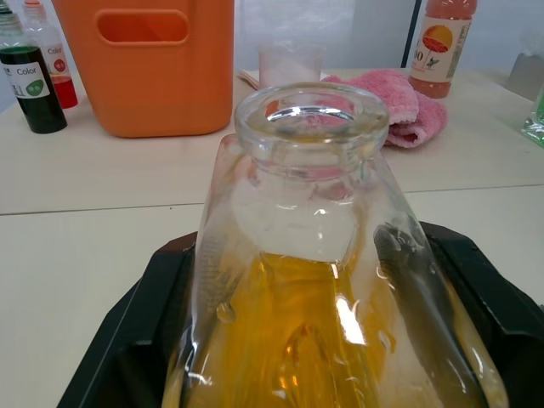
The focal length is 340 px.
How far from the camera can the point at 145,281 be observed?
0.210ft

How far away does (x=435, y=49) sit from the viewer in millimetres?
456

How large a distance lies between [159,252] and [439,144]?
15.00 inches

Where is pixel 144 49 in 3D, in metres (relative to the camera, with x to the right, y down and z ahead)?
(-0.117, -0.143, 0.311)

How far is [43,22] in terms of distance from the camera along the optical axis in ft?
1.252

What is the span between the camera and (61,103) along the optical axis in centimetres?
42.4

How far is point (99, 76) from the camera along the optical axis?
0.322 metres

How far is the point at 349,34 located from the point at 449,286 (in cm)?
74.3

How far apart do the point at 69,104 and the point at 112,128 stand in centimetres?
12.6

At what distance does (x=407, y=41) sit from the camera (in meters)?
0.698

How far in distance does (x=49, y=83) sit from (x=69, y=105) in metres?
0.074

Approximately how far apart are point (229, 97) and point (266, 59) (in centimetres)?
5.7

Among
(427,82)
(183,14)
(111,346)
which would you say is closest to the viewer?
(111,346)

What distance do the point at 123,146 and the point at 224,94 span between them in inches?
4.78

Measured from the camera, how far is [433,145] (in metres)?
0.372

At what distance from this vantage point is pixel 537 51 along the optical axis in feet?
1.612

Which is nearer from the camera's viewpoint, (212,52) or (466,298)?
(466,298)

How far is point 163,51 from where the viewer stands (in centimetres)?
31.5

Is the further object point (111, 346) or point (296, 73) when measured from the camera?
point (296, 73)

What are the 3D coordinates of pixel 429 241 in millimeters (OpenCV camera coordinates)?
(35, 9, 74)

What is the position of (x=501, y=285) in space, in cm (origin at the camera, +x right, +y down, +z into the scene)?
(4.4, 1.6, 6.3)

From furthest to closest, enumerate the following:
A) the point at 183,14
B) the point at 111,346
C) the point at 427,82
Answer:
the point at 427,82, the point at 183,14, the point at 111,346

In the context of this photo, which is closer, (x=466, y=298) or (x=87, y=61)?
(x=466, y=298)
